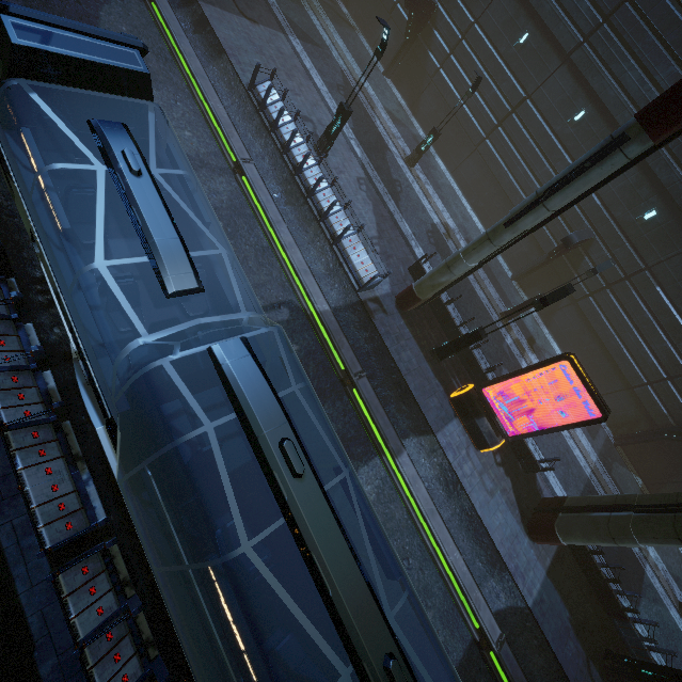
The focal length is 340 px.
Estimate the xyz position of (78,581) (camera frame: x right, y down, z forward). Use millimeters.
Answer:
(-4654, 4261, 6060)

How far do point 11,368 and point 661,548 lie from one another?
1166 inches

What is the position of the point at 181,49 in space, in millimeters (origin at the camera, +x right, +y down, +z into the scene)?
(-6908, -12669, 14826)

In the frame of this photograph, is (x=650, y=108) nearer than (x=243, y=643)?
No

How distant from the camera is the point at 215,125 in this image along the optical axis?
1479 centimetres

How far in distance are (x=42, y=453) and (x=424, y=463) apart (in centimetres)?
1150

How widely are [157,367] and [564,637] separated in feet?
55.2

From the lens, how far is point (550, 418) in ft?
60.1

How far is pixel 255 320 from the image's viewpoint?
1218cm

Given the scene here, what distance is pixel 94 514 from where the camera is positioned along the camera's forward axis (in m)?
6.85

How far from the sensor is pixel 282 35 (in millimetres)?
19455

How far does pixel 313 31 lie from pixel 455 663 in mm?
32633

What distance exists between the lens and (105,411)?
5.51 m

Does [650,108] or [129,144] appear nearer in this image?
[129,144]

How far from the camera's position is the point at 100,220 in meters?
5.14

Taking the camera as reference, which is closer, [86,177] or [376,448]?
[86,177]

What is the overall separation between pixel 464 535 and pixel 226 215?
50.2ft

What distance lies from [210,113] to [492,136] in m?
17.3

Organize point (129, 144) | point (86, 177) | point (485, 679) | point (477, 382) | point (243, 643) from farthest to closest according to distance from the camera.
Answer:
point (477, 382)
point (485, 679)
point (86, 177)
point (129, 144)
point (243, 643)

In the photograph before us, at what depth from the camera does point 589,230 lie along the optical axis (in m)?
19.4

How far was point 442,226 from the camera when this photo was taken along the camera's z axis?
20.7m

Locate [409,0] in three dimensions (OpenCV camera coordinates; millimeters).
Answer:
(4192, -20839, 20880)

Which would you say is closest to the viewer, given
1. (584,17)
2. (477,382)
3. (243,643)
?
(243,643)
